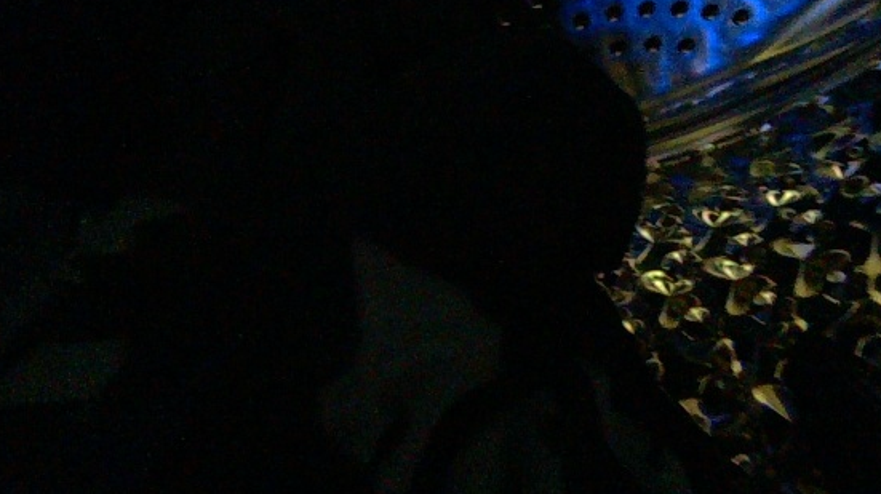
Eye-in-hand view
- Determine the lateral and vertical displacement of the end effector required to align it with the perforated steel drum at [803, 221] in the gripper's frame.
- The gripper should go 14.9 centimeters right and 8.0 centimeters down.
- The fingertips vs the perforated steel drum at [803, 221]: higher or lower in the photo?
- The fingertips are lower in the photo.
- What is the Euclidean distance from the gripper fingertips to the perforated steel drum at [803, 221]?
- Close to 24.8 centimeters.
